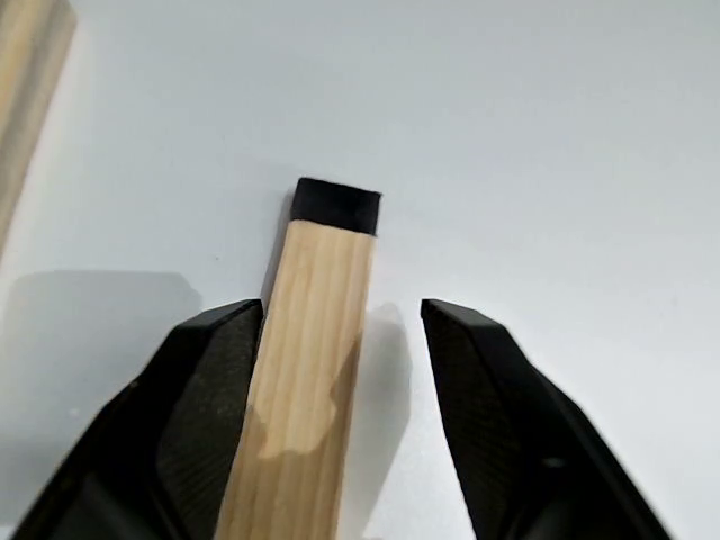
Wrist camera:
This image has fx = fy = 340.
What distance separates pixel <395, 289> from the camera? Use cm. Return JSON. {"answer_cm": 11.7}
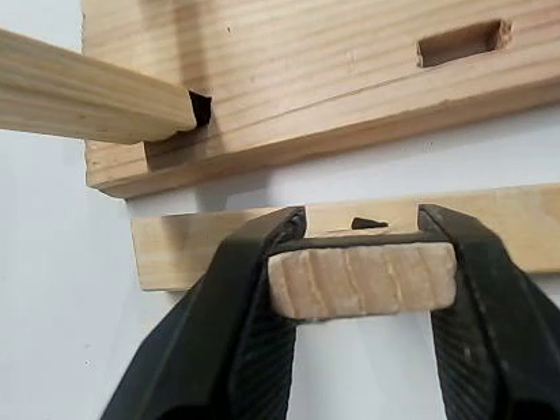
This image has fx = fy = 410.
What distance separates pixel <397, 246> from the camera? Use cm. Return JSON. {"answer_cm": 6.7}
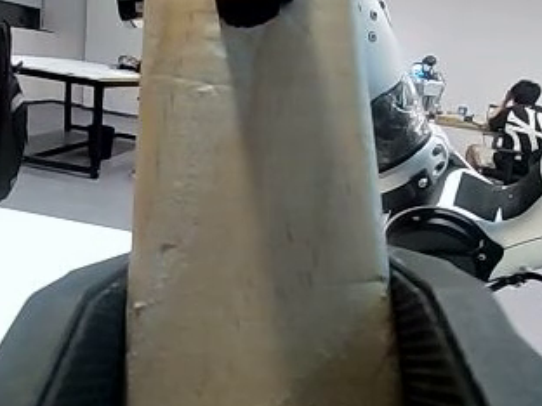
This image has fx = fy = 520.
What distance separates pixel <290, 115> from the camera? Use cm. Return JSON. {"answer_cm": 8.2}
